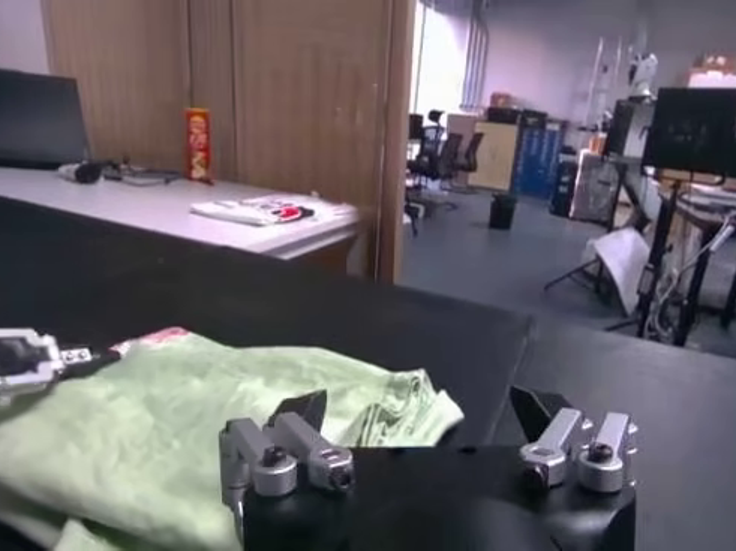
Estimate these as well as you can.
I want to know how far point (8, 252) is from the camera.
73.9 cm

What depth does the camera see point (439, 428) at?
35.4 cm

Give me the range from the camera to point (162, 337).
44.3 cm

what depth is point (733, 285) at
286.5 cm

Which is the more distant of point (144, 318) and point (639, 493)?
point (144, 318)

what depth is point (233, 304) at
60.9 cm

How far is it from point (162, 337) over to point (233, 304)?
16.8 cm

